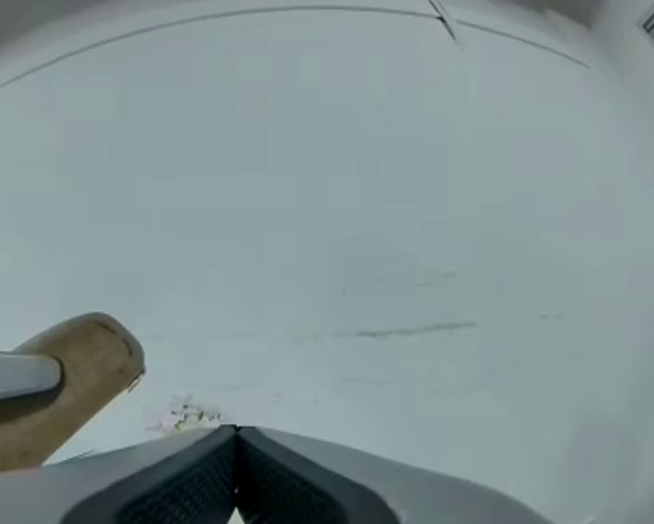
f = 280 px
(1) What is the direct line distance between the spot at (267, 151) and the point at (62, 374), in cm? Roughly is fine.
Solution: 63
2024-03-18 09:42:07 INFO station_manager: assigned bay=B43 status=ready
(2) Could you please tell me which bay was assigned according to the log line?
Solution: The assigned bay was B43.
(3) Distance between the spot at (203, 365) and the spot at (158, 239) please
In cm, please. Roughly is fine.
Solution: 30
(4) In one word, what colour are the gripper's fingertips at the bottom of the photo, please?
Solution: Black
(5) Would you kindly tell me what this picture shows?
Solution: A wrist or gripper camera looks at a large, pale, scuffed surface, with the dark gripper tips at the bottom and a brown, rounded-end object at the left.
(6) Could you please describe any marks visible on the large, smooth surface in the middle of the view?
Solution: It has a few faint dark scuffs or streaks and a small patch of chipped or speckled marks.
